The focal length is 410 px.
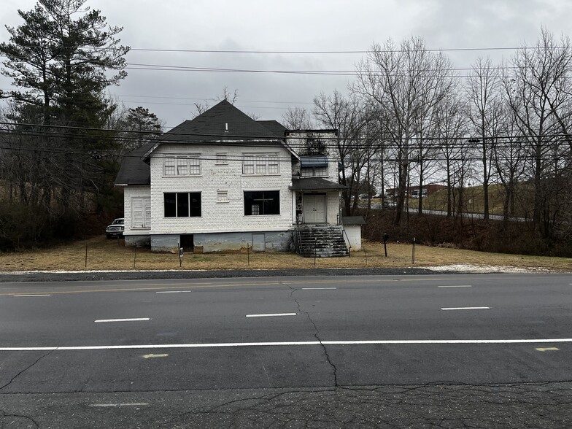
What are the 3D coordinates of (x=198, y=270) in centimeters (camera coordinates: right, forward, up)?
(-410, 1906, -262)

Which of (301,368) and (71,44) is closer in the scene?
(301,368)

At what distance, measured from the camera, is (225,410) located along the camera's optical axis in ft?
14.0

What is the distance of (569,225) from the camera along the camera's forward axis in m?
30.4

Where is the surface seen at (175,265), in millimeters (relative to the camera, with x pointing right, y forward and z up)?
(-5586, 20500, -2599)

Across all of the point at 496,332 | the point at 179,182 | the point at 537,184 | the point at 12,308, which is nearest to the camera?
the point at 496,332

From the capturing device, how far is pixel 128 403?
14.7 ft

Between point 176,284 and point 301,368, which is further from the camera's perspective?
point 176,284

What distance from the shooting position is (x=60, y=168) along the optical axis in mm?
30141

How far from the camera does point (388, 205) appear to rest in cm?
5281

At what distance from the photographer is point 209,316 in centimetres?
874

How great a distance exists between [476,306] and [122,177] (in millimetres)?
26670

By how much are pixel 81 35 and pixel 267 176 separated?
66.8ft

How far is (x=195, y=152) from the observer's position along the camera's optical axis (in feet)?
88.7

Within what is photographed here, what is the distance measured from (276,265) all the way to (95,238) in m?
23.2

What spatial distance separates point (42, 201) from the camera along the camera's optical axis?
2984 centimetres

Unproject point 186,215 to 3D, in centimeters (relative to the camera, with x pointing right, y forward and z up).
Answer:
(-671, 2733, -7)

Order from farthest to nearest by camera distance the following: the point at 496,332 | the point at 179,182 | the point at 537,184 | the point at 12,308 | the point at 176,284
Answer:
1. the point at 537,184
2. the point at 179,182
3. the point at 176,284
4. the point at 12,308
5. the point at 496,332

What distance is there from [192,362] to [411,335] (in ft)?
12.4

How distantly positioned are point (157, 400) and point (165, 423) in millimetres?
582

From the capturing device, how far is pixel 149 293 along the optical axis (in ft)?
39.5

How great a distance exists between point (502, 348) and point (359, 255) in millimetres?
19928

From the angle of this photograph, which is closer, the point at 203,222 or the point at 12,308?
the point at 12,308
